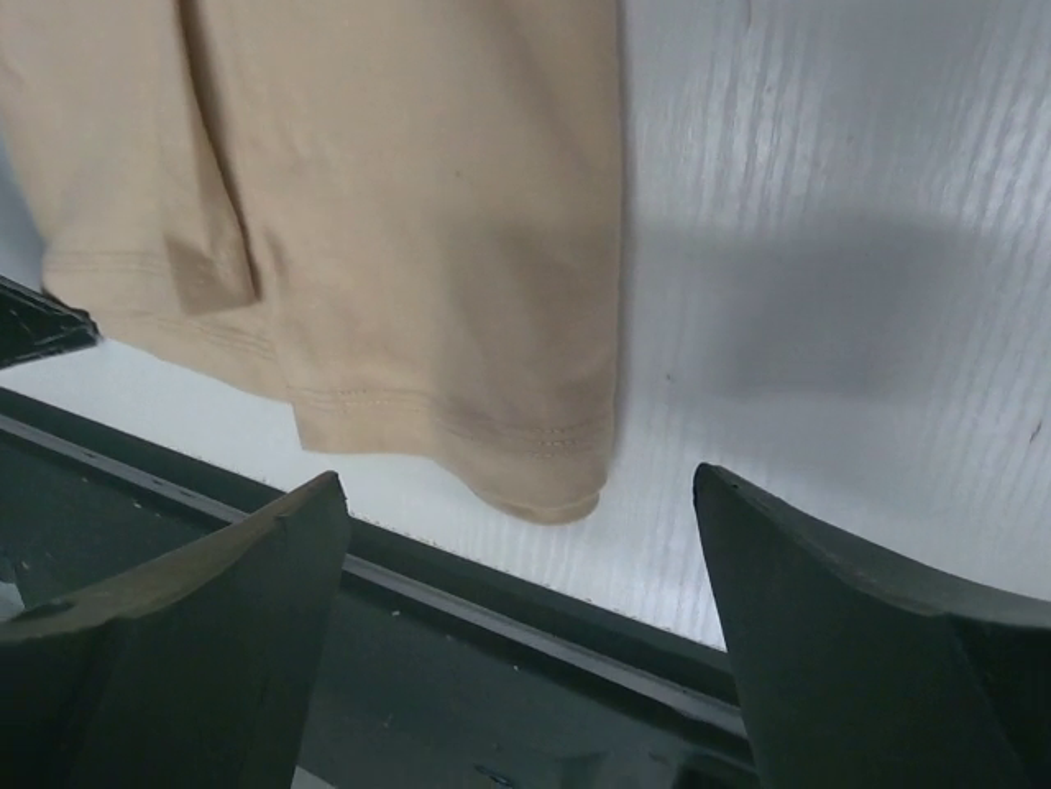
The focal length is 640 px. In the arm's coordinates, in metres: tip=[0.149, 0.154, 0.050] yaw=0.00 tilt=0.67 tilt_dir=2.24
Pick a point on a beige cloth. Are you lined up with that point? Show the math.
Beige cloth: at (345, 206)
Going straight down, the gripper lands at: (578, 425)
Offset right in the picture ≈ -0.081 m
Offset up in the picture ≈ 0.056 m
Picture right, in the arm's axes = (cos(yaw), sin(yaw)) = (cos(0.00), sin(0.00)) = (1.000, 0.000)
Picture up, in the arm's axes = (-sin(yaw), cos(yaw)) = (0.000, 1.000)
Move = offset right · picture right + offset up · picture up = -0.081 · (1.000, 0.000) + 0.056 · (0.000, 1.000) = (-0.081, 0.056) m
New position = tip + move = (0.149, 0.154) + (-0.081, 0.056) = (0.068, 0.210) m
Length of the move = √((-0.081)² + 0.056²) = 0.098 m
Lined up (within 0.02 m)? 0.098 ≥ 0.02, so no
